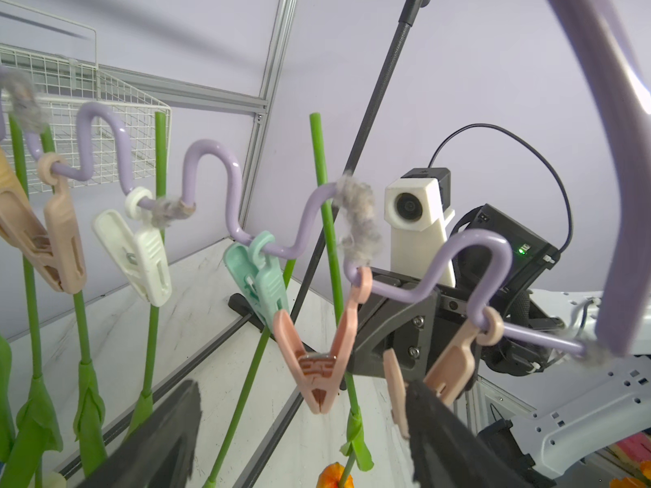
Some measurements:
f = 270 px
distance camera the point at (580, 45)

7.2 cm.

How far apart are the point at (580, 45) and the point at (588, 129) in real space, point to point?

64.5 cm.

Which of these two is further from the camera: the point at (208, 262), the point at (588, 129)?

The point at (208, 262).

What distance separates the point at (122, 31) from the camera?

37.8 cm.

What is the distance between the point at (122, 31) and the point at (268, 233), measured point to point?

47.9 cm.

Which is closer: the point at (268, 233), the point at (492, 31)?

The point at (268, 233).

